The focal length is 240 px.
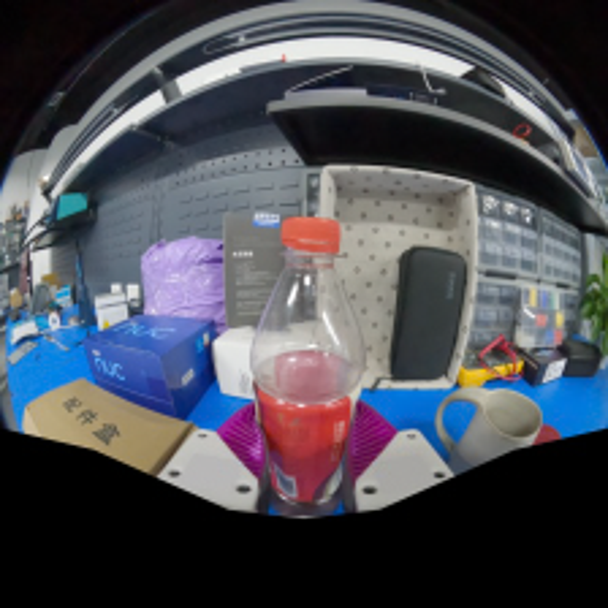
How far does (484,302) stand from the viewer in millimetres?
383

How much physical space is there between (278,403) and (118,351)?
0.28 m

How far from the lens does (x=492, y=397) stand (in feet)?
0.49

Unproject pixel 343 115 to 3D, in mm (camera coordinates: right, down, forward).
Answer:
(58, -289, 276)

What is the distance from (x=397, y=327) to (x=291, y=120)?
374 mm

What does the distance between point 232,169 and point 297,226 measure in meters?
0.64

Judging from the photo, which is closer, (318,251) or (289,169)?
(318,251)

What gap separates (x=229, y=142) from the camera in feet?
1.85

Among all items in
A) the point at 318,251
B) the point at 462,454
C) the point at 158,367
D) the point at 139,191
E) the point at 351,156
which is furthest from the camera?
the point at 139,191

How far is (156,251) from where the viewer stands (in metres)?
0.41

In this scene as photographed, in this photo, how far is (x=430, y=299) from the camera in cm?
31.6

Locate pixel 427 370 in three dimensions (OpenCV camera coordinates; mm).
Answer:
(202, 113, 345)

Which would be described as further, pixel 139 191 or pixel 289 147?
pixel 139 191

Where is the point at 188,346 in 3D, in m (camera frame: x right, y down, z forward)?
(-0.164, 0.061, 0.301)

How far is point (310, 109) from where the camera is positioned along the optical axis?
0.854 ft

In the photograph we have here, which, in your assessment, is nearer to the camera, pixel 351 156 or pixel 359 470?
pixel 359 470

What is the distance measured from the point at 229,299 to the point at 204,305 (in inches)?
2.61

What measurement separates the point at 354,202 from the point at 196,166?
0.54 meters

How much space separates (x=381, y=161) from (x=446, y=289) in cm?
35.9

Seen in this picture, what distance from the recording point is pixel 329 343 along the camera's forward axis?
0.09 m

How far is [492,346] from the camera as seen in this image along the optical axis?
1.147 feet

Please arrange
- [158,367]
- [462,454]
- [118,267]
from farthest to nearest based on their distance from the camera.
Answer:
1. [118,267]
2. [158,367]
3. [462,454]

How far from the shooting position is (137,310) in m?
0.74
